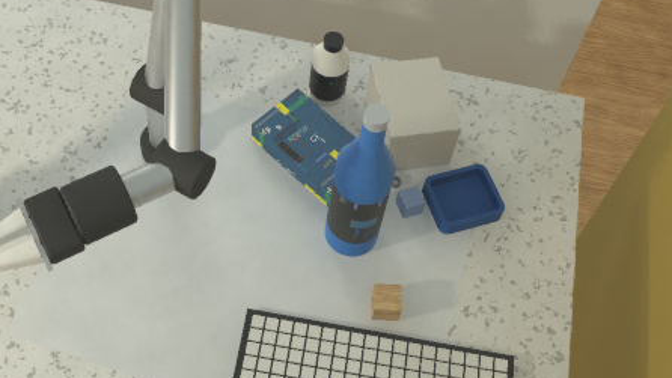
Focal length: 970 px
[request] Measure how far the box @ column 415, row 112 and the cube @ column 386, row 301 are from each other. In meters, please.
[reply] distance from the box @ column 415, row 112 to the cube @ column 386, row 301 is roughly 0.28 metres
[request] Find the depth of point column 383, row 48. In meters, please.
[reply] Along the camera's viewing axis, point column 383, row 48 is 1.82 metres out.
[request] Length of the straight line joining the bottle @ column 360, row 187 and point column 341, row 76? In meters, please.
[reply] The direct distance between the bottle @ column 360, row 187 and point column 341, row 76 works out to 0.28 metres.
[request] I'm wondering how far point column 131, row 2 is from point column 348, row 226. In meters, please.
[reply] The 3D distance between point column 348, row 226 and point column 131, row 2 comes to 0.80 metres.
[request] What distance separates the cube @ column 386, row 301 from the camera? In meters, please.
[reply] In camera coordinates, the cube @ column 386, row 301 has a depth of 1.30 metres.
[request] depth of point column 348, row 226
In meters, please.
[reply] Along the camera's viewing axis, point column 348, row 226 is 1.29 metres out.
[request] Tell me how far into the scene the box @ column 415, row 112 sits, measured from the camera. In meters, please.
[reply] Relative to the camera, the box @ column 415, row 112 sits at a depth of 1.38 metres.
